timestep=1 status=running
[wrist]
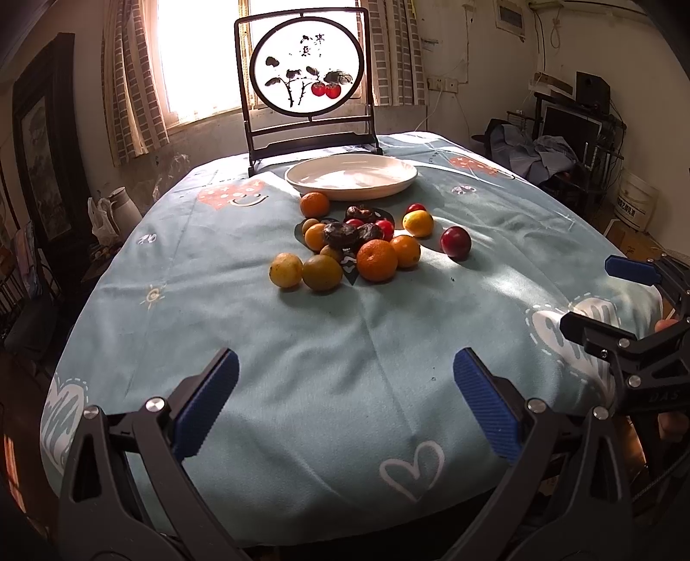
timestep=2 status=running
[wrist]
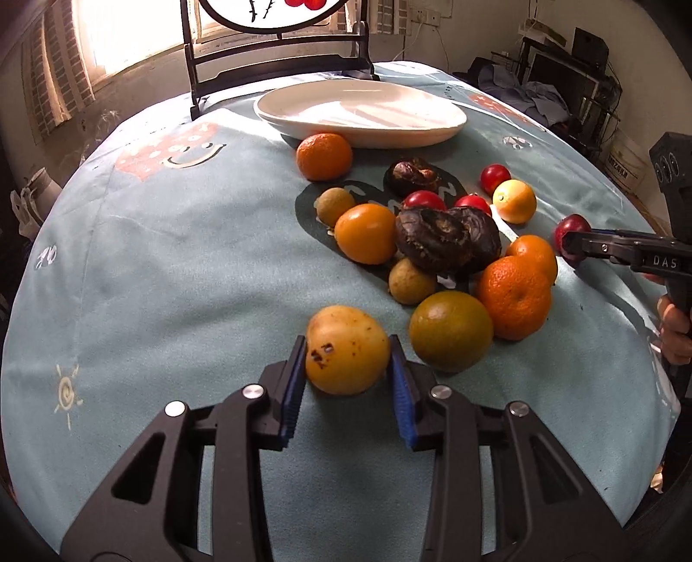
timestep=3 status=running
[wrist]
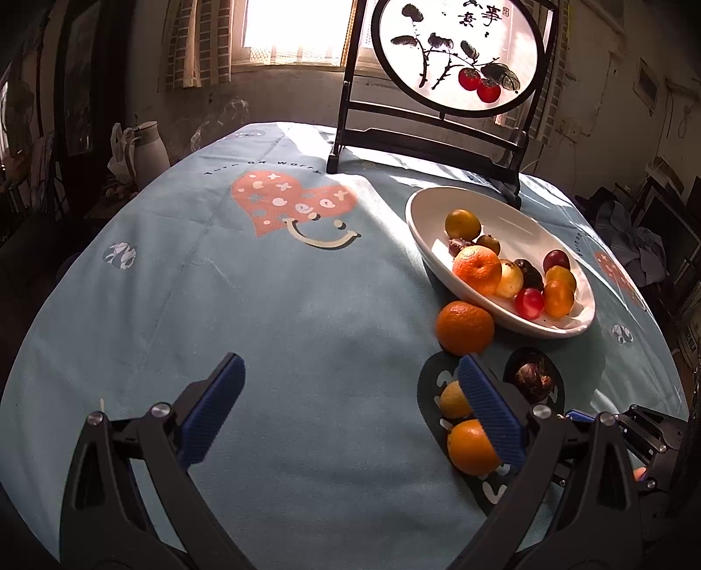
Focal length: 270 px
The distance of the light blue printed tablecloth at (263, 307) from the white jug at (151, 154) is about 82 cm.
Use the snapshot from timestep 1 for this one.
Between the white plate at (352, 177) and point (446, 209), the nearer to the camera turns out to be point (446, 209).
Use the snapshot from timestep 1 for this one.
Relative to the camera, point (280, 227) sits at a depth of 39 cm.
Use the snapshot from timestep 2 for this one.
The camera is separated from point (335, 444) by 10 cm.
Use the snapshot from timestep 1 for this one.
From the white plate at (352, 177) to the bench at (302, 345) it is 41 cm.
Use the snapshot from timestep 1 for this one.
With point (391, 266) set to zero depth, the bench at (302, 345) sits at -4 cm.
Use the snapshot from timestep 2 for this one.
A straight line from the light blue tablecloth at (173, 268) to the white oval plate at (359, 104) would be 33 cm long.
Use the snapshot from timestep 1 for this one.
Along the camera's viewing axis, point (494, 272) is 28 cm out.
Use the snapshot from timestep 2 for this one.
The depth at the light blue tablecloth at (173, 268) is 15 cm.
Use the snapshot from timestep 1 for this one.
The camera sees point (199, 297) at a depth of 28 cm.
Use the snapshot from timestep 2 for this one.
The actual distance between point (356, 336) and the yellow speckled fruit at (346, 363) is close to 1 cm.
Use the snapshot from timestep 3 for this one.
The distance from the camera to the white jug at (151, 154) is 62 cm.
